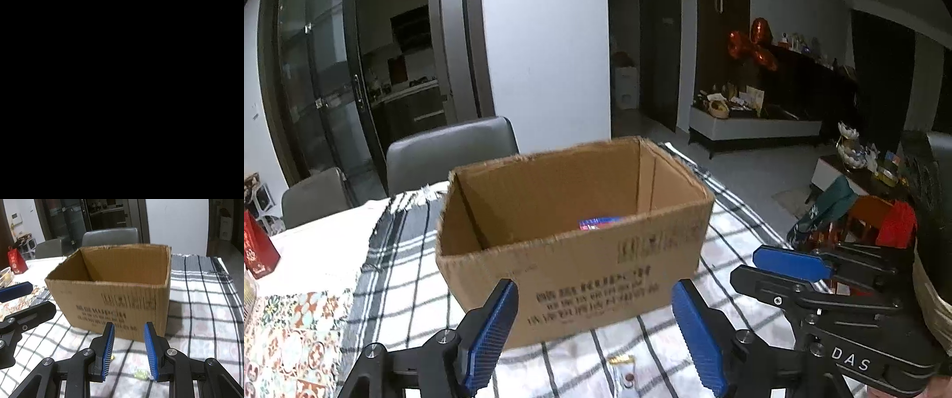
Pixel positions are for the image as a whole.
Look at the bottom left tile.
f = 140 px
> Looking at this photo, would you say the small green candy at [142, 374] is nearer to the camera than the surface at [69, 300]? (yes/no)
Yes
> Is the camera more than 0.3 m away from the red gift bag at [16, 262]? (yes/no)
Yes
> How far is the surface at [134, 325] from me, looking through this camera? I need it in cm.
Around 23.1 cm.
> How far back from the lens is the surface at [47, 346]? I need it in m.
Depth: 0.298 m.
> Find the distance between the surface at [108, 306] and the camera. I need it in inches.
Maybe 8.6 in.
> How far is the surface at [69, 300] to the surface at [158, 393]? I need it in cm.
It comes to 23.1 cm.
